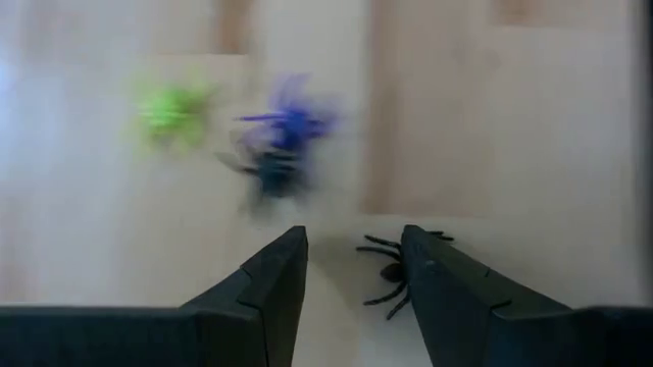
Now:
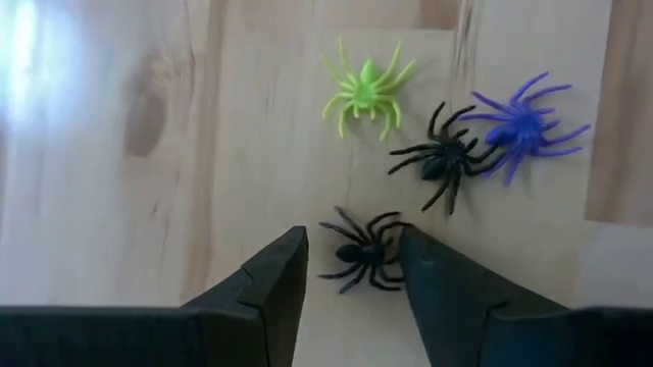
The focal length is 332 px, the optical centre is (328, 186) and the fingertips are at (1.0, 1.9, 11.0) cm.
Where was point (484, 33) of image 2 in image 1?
[269, 55]
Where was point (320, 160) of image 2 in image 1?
[134, 177]
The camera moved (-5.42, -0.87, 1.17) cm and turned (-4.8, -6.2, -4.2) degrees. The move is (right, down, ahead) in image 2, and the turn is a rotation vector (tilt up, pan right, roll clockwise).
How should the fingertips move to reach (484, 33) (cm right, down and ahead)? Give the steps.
In image 1: (269, 55)
Lens distortion: small
Corrected for the turn = (269, 55) rotated by (4.8, 6.2, 4.2) degrees = (315, 21)
Disparity in x = 315 − 484 = -169 px
Pixels from centre = 315 − 328 = -13 px
Depth = (focal length × move right − pixels from centre × move ahead) ÷ disparity = (332 × (-5.42) − (-13) × 1.17) ÷ (-169) = (-1799.44 − (-15.21)) ÷ (-169) = -1784.23 ÷ (-169) = 10.6 cm
Right of the camera = (x − centre x) × depth ÷ focal length = (484 − 328) × 10.6 ÷ 332 = 5.0 cm
Down from the camera = (y − centre y) × depth ÷ focal length = (33 − 186) × 10.6 ÷ 332 = -4.9 cm
Offset = (right, down, depth) − fingertips = (5.0, -4.9, 10.6) − (1.0, 1.9, 11.0) = (4.0, -6.8, -0.4) cm
Would the fingertips close on that exact spot? no
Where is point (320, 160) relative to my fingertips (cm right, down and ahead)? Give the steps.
In image 1: (134, 177)
Lens distortion: small
Corrected for the turn = (134, 177) rotated by (4.8, 6.2, 4.2) degrees = (180, 138)
Disparity in x = 180 − 320 = -140 px
Pixels from centre = 180 − 328 = -148 px
Depth = (focal length × move right − pixels from centre × move ahead) ÷ disparity = (332 × (-5.42) − (-148) × 1.17) ÷ (-140) = (-1799.44 − (-173.16)) ÷ (-140) = -1626.28 ÷ (-140) = 11.6 cm
Right of the camera = (x − centre x) × depth ÷ focal length = (320 − 328) × 11.6 ÷ 332 = -0.3 cm
Down from the camera = (y − centre y) × depth ÷ focal length = (160 − 186) × 11.6 ÷ 332 = -0.9 cm
Offset = (right, down, depth) − fingertips = (-0.3, -0.9, 11.6) − (1.0, 1.9, 11.0) = (-1.3, -2.8, 0.6) cm
Would the fingertips close on that exact spot? no
